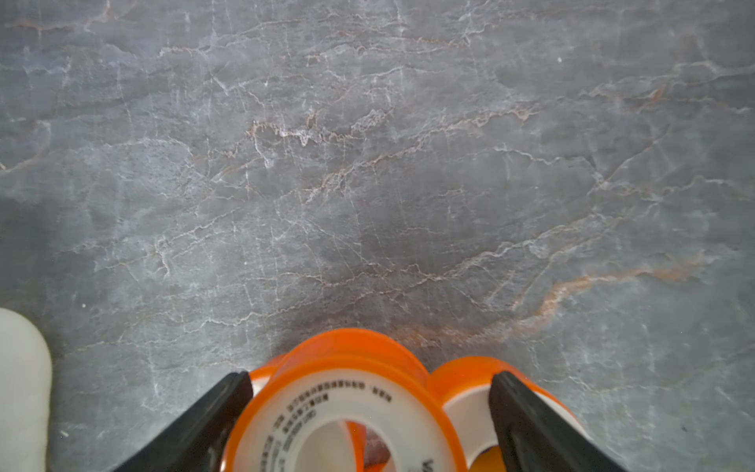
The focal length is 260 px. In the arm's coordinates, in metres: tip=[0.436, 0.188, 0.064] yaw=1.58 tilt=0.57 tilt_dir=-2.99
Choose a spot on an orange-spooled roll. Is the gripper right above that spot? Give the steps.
Orange-spooled roll: pixel (339, 404)
Spot straight below the gripper: (371, 385)
Error right in the image ~ -0.008 m
Error up in the image ~ 0.003 m
Image right, in the arm's axes = (cos(yaw), sin(yaw)) = (cos(1.58), sin(1.58)) = (-0.009, 1.000)
Image up, in the arm's axes = (-sin(yaw), cos(yaw)) = (-1.000, -0.009)
Move = error right * image right + error up * image up = -0.008 * (-0.009, 1.000) + 0.003 * (-1.000, -0.009) = (-0.003, -0.008) m
New position = tip + move = (0.436, 0.188) + (-0.003, -0.008) = (0.433, 0.180) m
Distance to move = sqrt((-0.003)**2 + (-0.008)**2) = 0.009 m
Lined up (within 0.02 m)? 0.009 < 0.02, so yes
